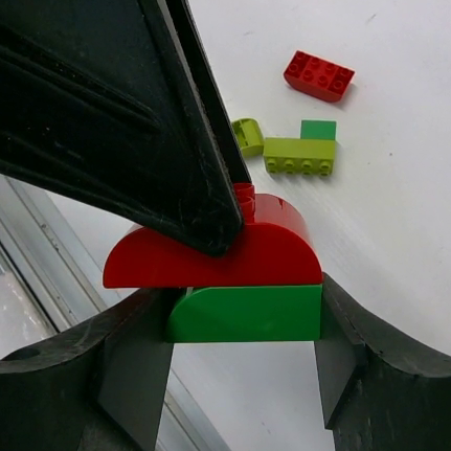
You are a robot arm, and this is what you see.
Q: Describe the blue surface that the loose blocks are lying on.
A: The surface under the loose blocks isn't blue; it's white or pale grey.
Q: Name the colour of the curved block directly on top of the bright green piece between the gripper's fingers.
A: Red
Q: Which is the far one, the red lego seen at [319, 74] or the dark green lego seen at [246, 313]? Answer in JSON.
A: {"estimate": "red lego"}
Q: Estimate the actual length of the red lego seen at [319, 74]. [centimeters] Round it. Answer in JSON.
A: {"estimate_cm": 6}
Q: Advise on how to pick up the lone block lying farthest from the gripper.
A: Grip it gently across its two long sides and lift it straight up.
